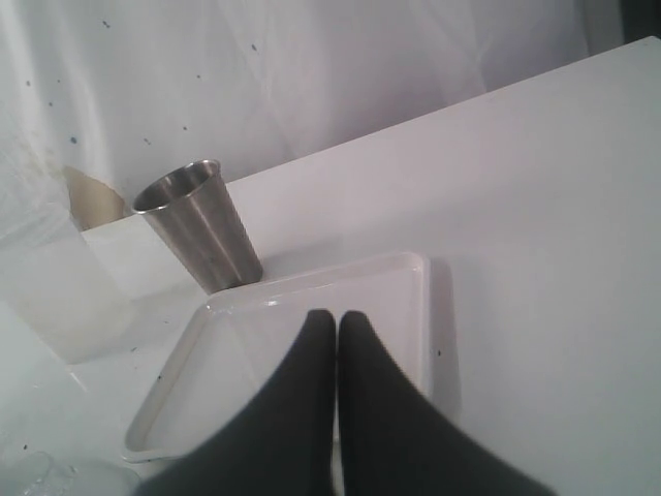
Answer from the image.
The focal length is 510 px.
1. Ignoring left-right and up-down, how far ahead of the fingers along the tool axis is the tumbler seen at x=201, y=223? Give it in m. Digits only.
0.334
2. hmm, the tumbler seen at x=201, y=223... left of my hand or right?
left
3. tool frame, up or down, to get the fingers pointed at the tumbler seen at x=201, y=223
down
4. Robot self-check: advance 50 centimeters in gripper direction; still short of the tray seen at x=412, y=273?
No
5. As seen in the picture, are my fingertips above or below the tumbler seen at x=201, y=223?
Below
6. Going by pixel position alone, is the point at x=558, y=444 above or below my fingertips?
Below
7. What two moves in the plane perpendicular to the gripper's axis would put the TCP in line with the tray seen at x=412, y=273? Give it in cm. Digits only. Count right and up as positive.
[7.1, -11.1]
